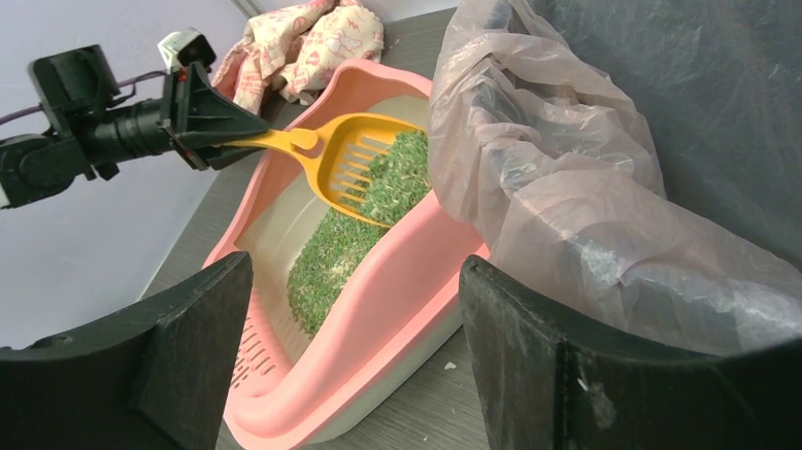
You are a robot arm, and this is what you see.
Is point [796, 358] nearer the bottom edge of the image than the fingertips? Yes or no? Yes.
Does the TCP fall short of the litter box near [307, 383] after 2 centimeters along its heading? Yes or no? Yes.
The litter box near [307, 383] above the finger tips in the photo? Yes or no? No.
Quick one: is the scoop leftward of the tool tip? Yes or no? Yes.
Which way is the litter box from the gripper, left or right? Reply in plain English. The answer is left.
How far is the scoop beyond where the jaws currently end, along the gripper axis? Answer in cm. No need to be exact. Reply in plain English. That'd be 24 centimeters.
